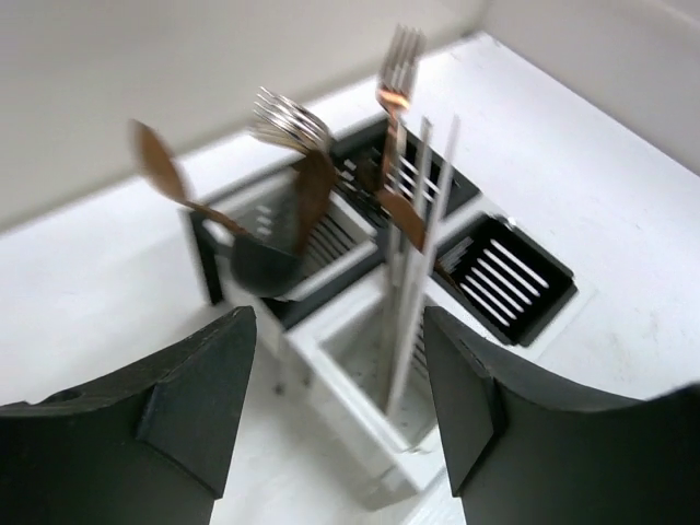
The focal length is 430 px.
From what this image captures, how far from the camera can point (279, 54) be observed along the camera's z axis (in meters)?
0.473

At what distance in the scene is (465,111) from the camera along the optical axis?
0.595 meters

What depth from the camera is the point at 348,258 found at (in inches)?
10.61

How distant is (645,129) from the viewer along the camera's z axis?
0.628 m

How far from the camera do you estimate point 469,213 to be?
0.312 m

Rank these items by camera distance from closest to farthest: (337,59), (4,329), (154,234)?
(4,329)
(154,234)
(337,59)

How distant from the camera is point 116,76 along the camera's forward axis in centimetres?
36.3

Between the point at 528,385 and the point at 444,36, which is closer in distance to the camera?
the point at 528,385

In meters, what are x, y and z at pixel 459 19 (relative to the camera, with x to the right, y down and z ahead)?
(0.172, -0.402, 0.684)

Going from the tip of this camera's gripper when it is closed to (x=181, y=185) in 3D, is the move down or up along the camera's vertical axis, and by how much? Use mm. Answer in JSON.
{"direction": "up", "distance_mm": 63}

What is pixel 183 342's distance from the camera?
0.108m

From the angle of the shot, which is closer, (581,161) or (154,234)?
(154,234)

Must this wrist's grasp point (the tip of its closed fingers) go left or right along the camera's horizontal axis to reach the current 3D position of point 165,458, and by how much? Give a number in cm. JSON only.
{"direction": "left", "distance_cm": 2.9}

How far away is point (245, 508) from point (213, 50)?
0.401 meters

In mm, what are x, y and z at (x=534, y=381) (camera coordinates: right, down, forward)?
(34, 21, 81)

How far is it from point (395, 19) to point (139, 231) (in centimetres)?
43.0

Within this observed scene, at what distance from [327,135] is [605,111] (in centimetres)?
56.5

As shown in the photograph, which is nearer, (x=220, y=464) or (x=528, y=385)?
(x=528, y=385)

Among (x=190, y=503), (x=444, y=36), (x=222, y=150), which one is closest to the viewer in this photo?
(x=190, y=503)

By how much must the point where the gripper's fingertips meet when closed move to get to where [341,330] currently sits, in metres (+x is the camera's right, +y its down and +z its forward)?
(-0.001, 0.020, 0.100)

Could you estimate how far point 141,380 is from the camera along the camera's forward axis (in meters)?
0.083

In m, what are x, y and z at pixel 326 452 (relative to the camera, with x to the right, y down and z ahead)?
(-0.021, 0.142, 0.330)

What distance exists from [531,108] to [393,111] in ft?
1.243

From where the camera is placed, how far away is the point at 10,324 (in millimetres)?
342

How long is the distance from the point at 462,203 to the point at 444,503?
0.745 feet

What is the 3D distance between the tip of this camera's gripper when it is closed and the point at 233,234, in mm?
93

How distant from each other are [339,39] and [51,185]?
0.359 metres
